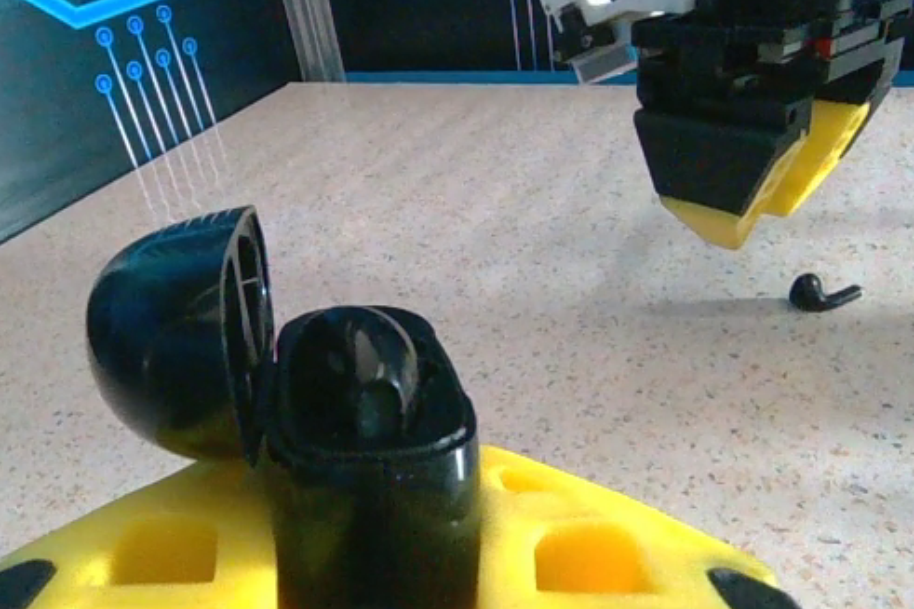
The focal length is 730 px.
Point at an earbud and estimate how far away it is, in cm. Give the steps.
Location: (821, 293)
Endpoints: (792, 288), (846, 303)
Size in the image = √((846 − 792)² + (303 − 288)²) = 56 px
Actual size ≈ 2.5 cm
Depth = focal length × actual size / size in the image = 730 × 2.5 / 56 = 32.6 cm
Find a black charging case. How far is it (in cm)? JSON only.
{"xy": [369, 494], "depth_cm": 5.9}
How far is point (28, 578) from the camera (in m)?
0.059
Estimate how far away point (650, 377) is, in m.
0.316
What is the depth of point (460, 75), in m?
0.793
